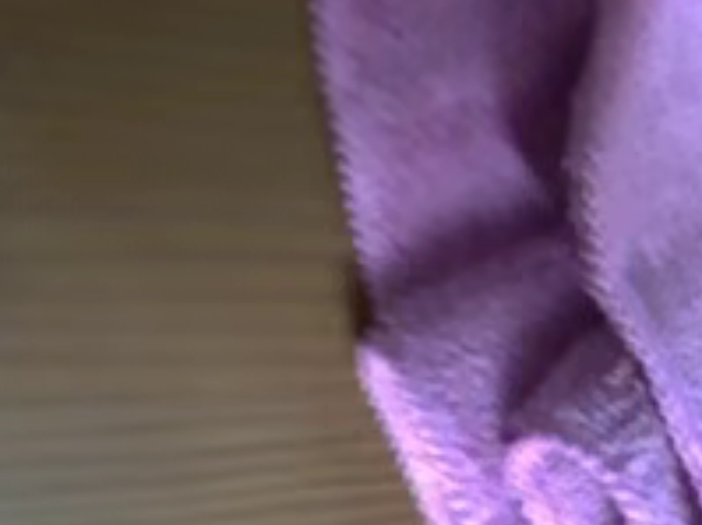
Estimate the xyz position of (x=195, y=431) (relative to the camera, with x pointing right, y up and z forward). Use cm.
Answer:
(-2.2, -2.5, 17.2)

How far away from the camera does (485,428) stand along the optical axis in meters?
0.165

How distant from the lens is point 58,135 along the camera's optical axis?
0.160 m

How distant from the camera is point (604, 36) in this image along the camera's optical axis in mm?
182

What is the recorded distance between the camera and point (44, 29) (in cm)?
15.8

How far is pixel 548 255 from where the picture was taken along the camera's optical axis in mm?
182

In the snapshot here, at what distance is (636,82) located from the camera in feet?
0.580

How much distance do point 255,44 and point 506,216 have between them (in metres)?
0.048

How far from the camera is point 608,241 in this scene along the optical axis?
16.4cm

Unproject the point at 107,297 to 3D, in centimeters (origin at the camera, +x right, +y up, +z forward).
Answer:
(-3.2, -0.5, 16.5)

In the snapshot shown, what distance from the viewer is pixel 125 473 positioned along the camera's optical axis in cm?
16.8

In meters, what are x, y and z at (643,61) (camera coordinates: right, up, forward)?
(0.047, 0.032, 0.178)

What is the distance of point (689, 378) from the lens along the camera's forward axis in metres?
0.160

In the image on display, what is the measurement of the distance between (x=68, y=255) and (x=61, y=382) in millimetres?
17

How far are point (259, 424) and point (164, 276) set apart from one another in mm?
27

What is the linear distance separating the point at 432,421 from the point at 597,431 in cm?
2.5
